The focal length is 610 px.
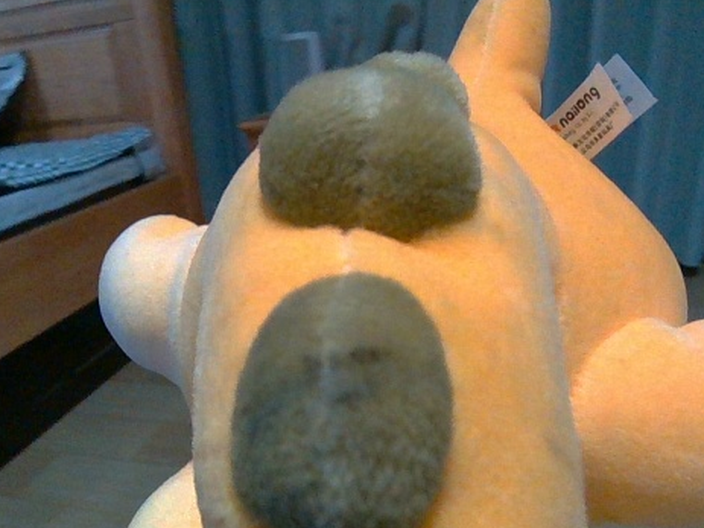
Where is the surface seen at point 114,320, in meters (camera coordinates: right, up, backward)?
(-0.060, -0.014, -0.150)

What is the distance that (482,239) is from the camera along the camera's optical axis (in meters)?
0.074

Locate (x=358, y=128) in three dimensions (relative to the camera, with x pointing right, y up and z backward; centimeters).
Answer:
(0.1, 1.5, -6.7)

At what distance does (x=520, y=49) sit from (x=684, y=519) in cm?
13.0

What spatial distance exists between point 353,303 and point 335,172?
1.7 cm

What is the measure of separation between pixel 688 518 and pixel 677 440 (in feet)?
0.054

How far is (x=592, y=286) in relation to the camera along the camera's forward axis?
11.6cm

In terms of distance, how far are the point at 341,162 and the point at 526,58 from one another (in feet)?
0.444

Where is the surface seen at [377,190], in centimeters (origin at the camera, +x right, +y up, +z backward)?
(0.3, 0.8, -6.8)

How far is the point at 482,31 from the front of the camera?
0.184 metres

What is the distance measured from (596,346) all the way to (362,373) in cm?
7.9

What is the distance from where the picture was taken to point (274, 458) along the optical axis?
0.050m

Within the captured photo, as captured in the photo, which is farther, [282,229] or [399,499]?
[282,229]

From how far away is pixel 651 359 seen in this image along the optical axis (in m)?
0.114

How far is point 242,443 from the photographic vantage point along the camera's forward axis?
0.179 feet

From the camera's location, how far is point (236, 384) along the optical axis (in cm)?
6.0

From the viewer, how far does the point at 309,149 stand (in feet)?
0.225

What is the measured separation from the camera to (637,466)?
10.7 cm
